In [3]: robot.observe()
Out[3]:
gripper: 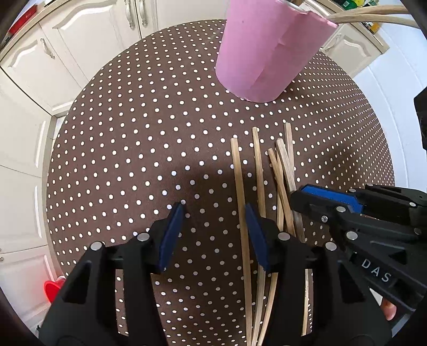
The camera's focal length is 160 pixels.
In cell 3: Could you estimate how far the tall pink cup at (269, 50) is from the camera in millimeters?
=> Its depth is about 91 mm.
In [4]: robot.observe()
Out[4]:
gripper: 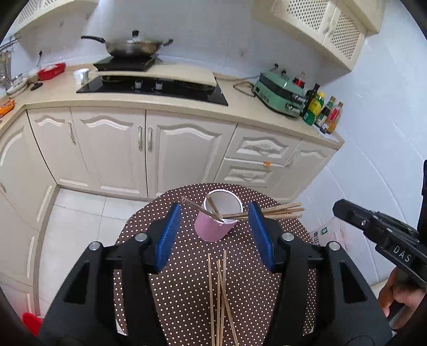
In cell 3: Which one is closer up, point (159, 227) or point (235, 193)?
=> The closer one is point (159, 227).
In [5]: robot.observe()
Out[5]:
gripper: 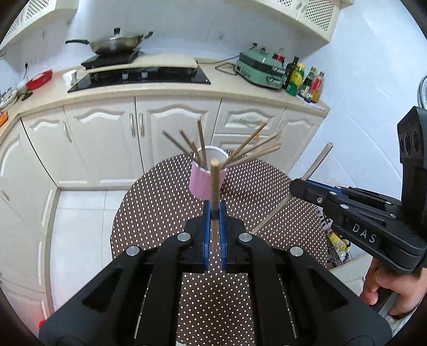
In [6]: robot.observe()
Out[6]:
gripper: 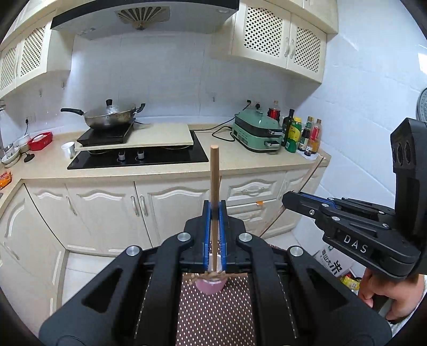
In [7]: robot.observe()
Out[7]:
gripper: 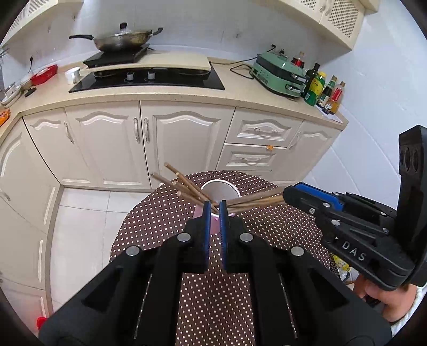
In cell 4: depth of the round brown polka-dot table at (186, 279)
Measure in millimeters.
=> About 278 mm.
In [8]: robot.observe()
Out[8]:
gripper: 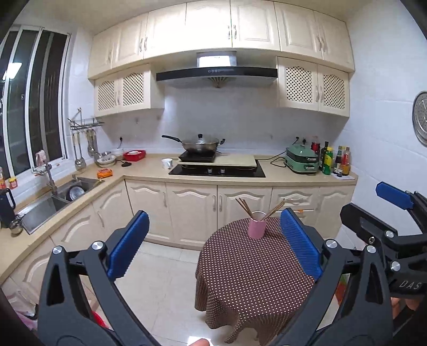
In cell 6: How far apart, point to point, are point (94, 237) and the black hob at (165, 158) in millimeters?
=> Close to 730 mm.
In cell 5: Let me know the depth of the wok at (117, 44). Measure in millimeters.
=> I'd estimate 547 mm.
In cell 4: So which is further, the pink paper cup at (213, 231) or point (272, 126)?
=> It's point (272, 126).
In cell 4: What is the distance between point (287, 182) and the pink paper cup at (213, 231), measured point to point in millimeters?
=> About 961 mm.
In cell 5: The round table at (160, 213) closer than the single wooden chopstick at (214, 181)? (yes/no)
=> No.
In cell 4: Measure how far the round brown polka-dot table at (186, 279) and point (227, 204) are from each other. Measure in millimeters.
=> About 189 mm apart.
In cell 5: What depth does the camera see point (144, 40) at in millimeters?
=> Roughly 822 mm.
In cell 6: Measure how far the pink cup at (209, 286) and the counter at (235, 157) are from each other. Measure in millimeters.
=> My estimate is 661 mm.
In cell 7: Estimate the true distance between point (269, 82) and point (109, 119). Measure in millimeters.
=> Best guess: 811 mm.
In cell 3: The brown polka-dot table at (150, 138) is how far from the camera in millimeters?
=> Looks like 132 mm.
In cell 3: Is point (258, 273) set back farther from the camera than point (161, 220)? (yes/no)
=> Yes.
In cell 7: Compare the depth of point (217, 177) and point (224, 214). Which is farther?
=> The more distant is point (217, 177).
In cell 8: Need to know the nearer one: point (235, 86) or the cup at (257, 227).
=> It looks like the cup at (257, 227) is nearer.
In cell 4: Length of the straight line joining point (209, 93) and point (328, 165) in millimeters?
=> Just about 981 mm.
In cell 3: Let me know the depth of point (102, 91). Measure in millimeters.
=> Its depth is about 134 mm.
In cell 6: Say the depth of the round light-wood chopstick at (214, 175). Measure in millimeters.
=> Close to 118 mm.
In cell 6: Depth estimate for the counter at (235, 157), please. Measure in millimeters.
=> I'd say 866 mm.
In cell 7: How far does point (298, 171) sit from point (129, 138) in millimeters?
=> approx 1153 mm
